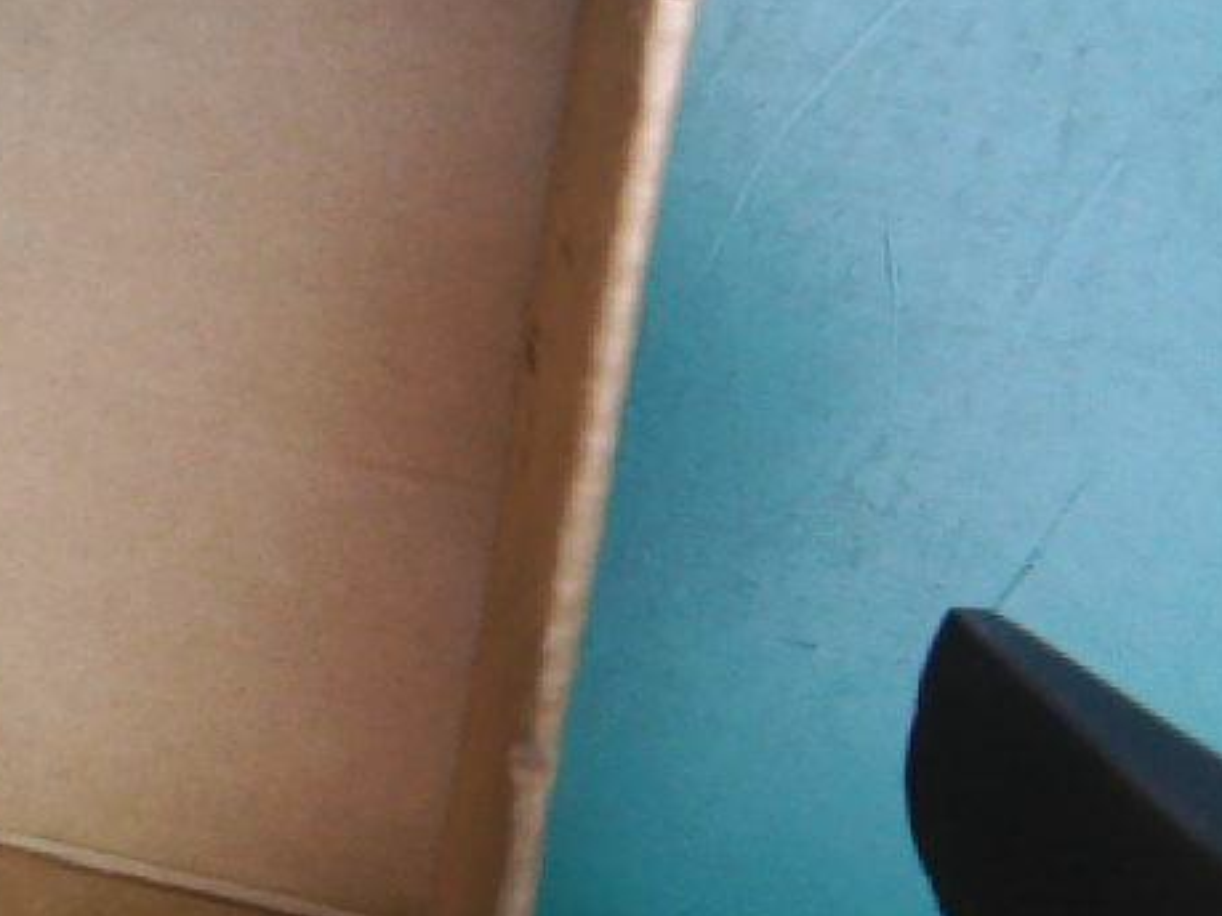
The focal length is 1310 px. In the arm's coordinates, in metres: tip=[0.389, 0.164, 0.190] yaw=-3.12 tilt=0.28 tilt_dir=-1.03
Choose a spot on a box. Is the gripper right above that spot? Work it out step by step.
Box: at (118, 177)
Spot straight below the gripper: (517, 469)
Offset right in the image ≈ -0.069 m
Offset up in the image ≈ 0.049 m
Image right, in the arm's axes = (cos(yaw), sin(yaw)) = (cos(-3.12), sin(-3.12)) = (-1.000, -0.022)
Image up, in the arm's axes = (-sin(yaw), cos(yaw)) = (0.022, -1.000)
Move = offset right × image right + offset up × image up = -0.069 × (-1.000, -0.022) + 0.049 × (0.022, -1.000) = (0.070, -0.047) m
New position = tip + move = (0.389, 0.164) + (0.070, -0.047) = (0.459, 0.117) m
Length of the move = √(0.070² + (-0.047)²) = 0.084 m
Lined up (within 0.02 m)? 0.084 ≥ 0.02, so no
